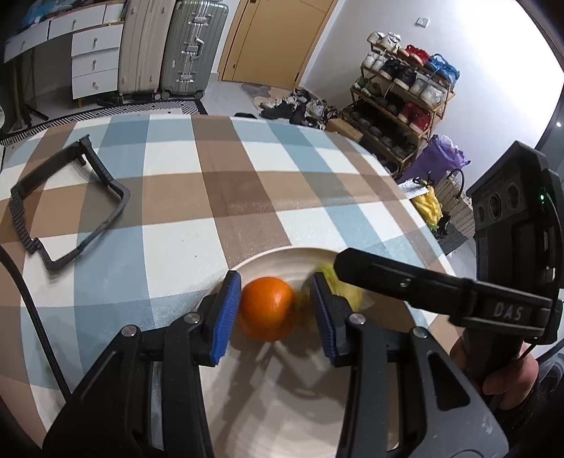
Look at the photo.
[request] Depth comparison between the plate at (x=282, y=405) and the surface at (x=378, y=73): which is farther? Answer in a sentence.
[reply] Of the two, the plate at (x=282, y=405) and the surface at (x=378, y=73), the farther is the surface at (x=378, y=73).
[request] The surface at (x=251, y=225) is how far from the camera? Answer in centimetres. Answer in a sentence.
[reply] The camera is separated from the surface at (x=251, y=225) by 23.5 centimetres.
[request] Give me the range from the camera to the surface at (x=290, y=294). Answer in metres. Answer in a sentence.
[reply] Measured from the camera, the surface at (x=290, y=294) is 0.133 metres away.
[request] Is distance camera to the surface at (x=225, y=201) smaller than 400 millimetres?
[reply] yes
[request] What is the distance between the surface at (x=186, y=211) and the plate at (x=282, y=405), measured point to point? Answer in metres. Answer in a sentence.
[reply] distance from the surface at (x=186, y=211) to the plate at (x=282, y=405) is roughly 0.205 metres
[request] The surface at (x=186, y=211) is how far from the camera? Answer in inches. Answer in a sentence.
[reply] From where the picture was taken, the surface at (x=186, y=211) is about 8.5 inches away.
